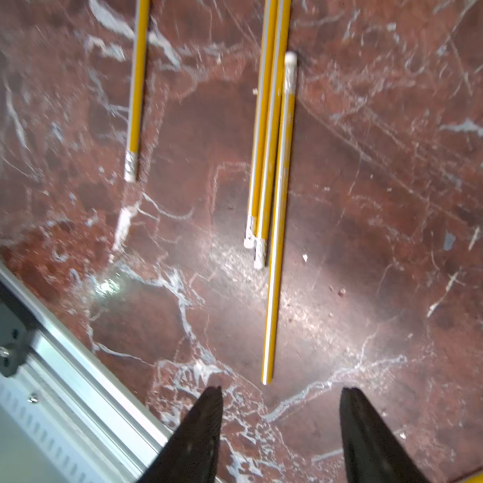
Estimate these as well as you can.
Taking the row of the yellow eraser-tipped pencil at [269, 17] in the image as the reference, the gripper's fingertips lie below it.
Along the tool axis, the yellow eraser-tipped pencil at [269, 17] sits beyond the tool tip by 12.7 centimeters.
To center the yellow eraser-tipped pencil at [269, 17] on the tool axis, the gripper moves 0.8 centimeters left and 12.5 centimeters up.
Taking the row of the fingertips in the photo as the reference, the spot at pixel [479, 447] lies below it.
